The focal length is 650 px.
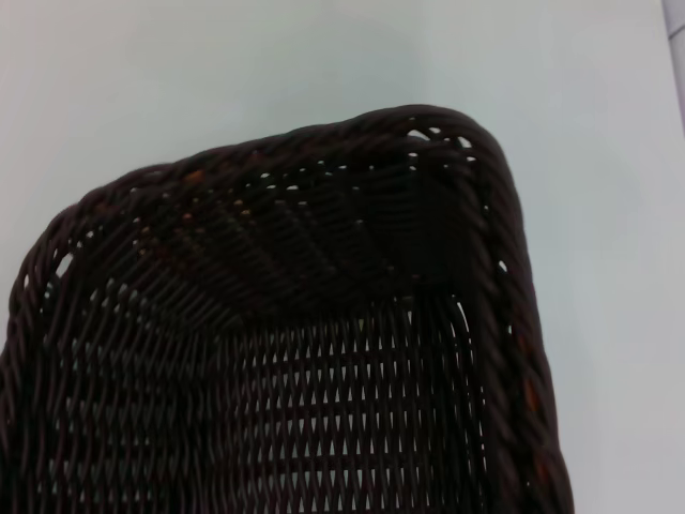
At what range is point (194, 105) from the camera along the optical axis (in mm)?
396

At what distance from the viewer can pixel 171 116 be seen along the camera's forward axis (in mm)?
392

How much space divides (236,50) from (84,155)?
0.113 metres

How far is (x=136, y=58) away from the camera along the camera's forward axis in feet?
1.305

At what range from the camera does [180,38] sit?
405 millimetres

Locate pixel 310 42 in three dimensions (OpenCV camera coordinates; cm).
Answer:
(-2.5, -13.8, 41.6)

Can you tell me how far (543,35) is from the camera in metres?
0.460

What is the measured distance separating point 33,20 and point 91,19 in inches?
1.30

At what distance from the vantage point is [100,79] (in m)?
0.390

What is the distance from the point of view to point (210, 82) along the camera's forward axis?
0.401 metres

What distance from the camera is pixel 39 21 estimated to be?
1.285 feet

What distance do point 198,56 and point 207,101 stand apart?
0.030 metres

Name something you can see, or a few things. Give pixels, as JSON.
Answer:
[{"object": "basket", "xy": [322, 322]}]

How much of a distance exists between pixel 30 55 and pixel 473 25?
0.283 meters

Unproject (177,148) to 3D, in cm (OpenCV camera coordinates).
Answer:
(-10.3, -6.6, 38.9)
